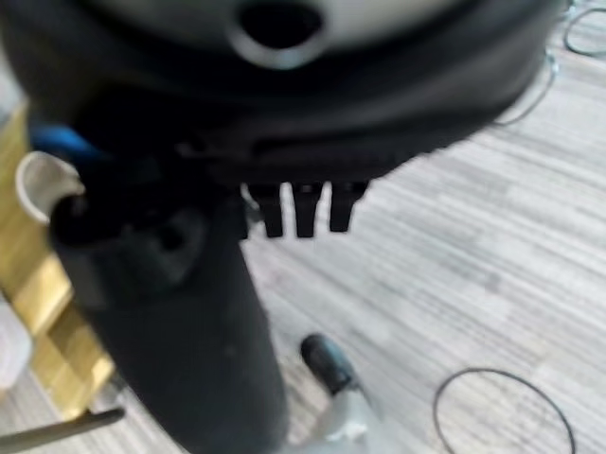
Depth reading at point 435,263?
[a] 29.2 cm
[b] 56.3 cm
b
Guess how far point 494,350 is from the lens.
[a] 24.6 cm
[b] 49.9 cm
b
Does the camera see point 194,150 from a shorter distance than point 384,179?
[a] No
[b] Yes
b
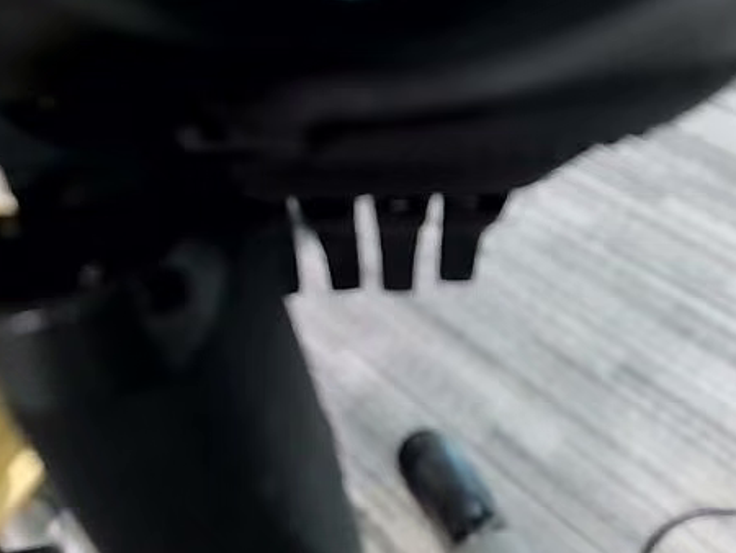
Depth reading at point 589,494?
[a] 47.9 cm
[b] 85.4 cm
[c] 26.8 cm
a
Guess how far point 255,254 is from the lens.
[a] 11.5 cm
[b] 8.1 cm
b
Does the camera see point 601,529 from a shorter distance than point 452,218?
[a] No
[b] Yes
a
